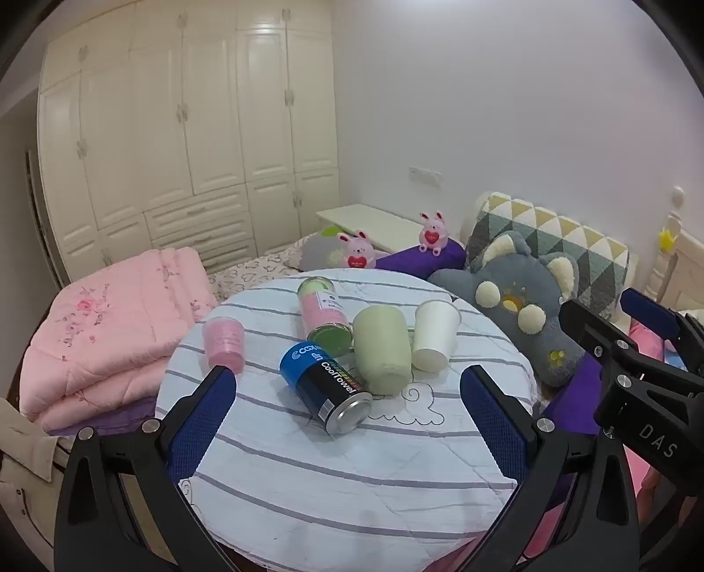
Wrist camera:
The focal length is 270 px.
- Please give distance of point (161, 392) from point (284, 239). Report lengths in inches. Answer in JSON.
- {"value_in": 76.6}
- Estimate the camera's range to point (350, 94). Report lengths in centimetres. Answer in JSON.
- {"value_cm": 165.9}
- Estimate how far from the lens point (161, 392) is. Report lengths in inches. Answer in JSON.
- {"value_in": 12.7}
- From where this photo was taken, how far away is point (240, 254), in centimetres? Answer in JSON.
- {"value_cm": 201.3}
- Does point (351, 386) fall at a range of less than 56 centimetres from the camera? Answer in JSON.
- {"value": true}
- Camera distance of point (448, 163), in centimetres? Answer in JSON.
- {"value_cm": 125.5}
